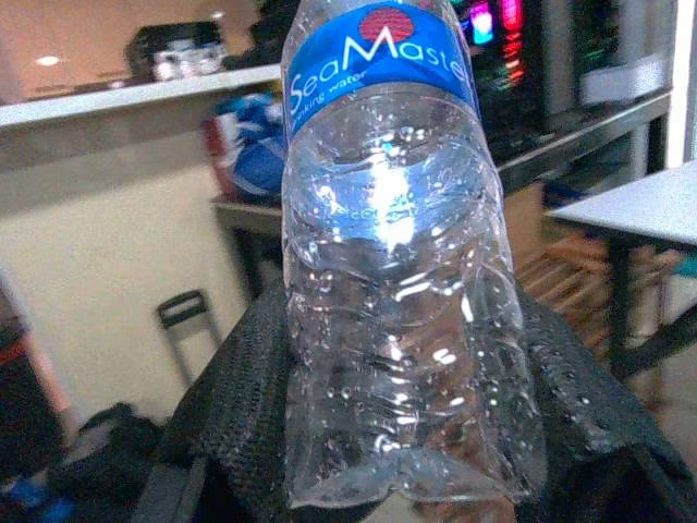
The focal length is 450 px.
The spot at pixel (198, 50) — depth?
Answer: About 1197 millimeters.
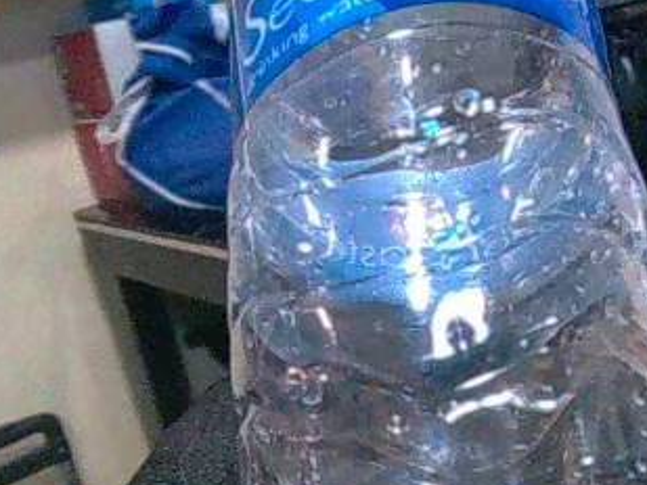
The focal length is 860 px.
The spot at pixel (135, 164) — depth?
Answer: About 865 millimeters.
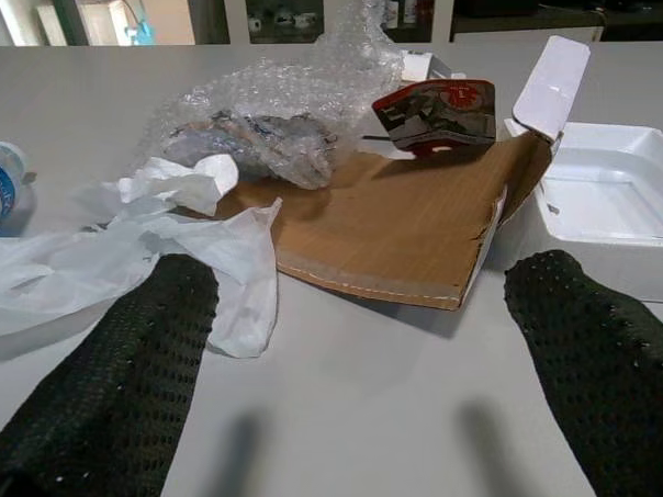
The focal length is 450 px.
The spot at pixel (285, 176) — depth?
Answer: About 262 millimeters.
